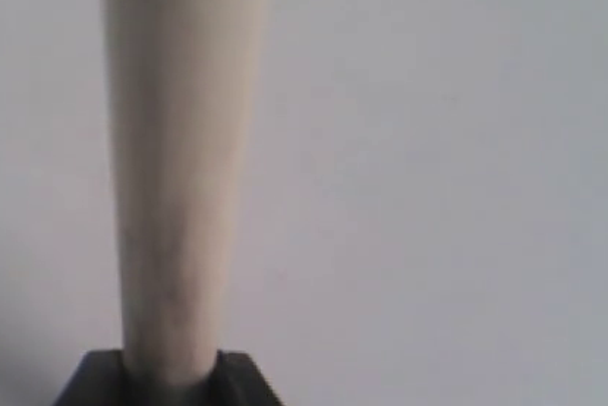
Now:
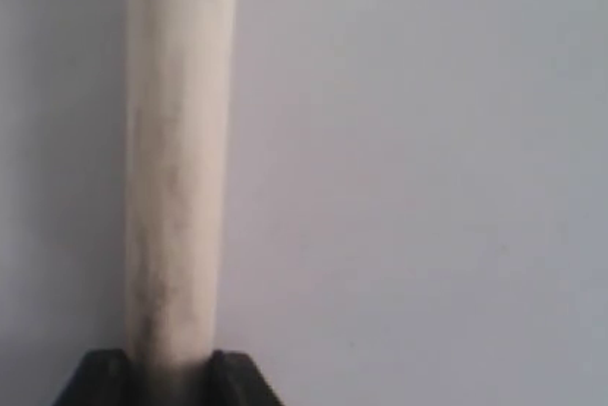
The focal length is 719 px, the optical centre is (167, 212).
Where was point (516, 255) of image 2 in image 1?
[468, 109]
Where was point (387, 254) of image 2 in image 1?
[354, 115]
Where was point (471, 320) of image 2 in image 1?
[431, 172]
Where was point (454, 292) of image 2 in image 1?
[416, 147]
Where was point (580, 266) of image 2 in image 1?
[525, 115]
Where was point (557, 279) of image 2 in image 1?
[505, 129]
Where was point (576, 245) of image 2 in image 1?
[520, 96]
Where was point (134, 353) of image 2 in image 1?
on the gripper
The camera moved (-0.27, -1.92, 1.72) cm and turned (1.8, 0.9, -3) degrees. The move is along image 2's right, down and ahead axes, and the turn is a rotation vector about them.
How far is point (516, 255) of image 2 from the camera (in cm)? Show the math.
Match in image 1: (468, 109)
Lens distortion: small
Without the rotation = (468, 109) rotated by (-1.8, -0.9, 3) degrees = (458, 148)
Shift in y = 148 - 255 = -107 px
Pixels from centre = 148 - 212 = -64 px
Depth = (focal length * move down - pixels from centre * move ahead) / shift = (719 * (-1.92) - (-64) * 1.72) / (-107) = (-1380.48 - (-110.08)) / (-107) = -1270.4 / (-107) = 11.9 cm
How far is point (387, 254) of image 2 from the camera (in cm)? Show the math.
Match in image 1: (354, 115)
Lens distortion: small
Without the rotation = (354, 115) rotated by (-1.8, -0.9, 3) degrees = (346, 148)
Shift in y = 148 - 254 = -106 px
Pixels from centre = 148 - 212 = -64 px
Depth = (focal length * move down - pixels from centre * move ahead) / shift = (719 * (-1.92) - (-64) * 1.72) / (-106) = (-1380.48 - (-110.08)) / (-106) = -1270.4 / (-106) = 12.0 cm
